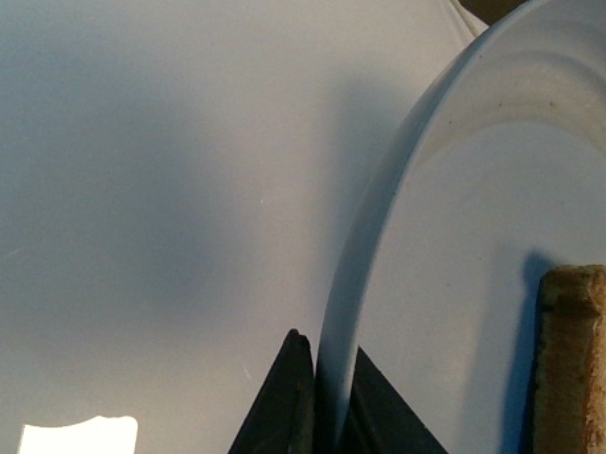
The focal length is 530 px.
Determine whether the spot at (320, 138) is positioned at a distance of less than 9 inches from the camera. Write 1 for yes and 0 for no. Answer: 0
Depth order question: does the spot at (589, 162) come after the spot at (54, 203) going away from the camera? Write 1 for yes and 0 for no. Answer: 0
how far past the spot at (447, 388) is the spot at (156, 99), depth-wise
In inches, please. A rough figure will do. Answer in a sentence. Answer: It's 10 inches farther away.
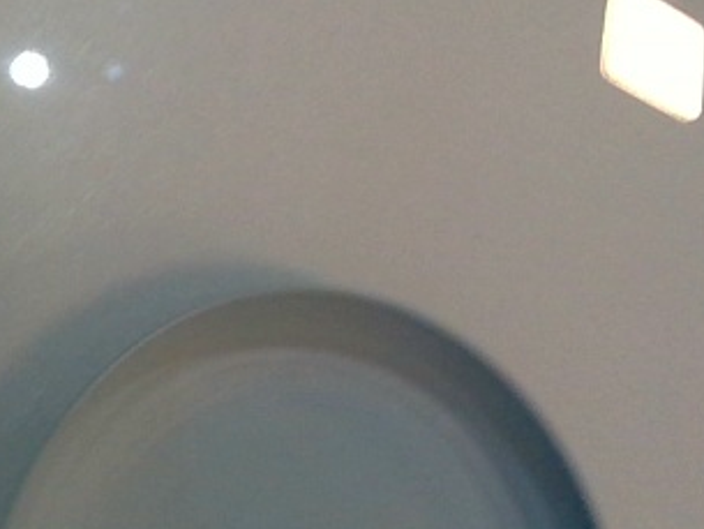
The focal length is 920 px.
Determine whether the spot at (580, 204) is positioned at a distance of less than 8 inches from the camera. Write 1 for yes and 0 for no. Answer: 0
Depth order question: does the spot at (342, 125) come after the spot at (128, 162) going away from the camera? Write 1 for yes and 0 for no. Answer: 1
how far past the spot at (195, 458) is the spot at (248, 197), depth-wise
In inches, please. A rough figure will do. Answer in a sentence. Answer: It's 2 inches farther away.
